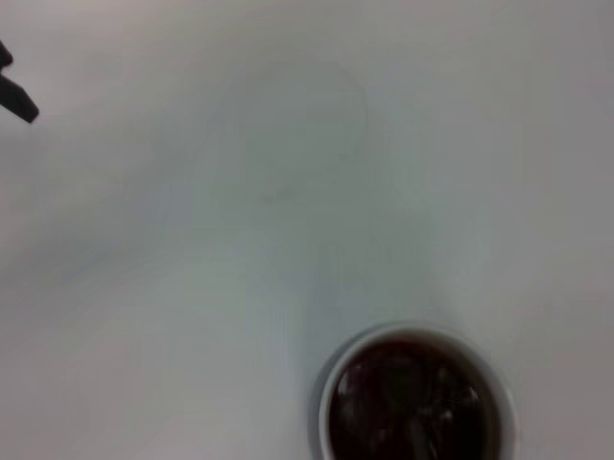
[request] In this picture, how far from the camera is the surface at [108, 425], in inches?
[reply] 12.3 inches
[request] how far between the surface at [478, 408] and the surface at [598, 149]
[inches]
[reply] 6.7 inches
[request] Need depth of the surface at [116, 160] from the camera. [inches]
[reply] 14.2 inches
[request] How far is the surface at [478, 408] from where the picture was taken, in inches?
[reply] 11.9 inches
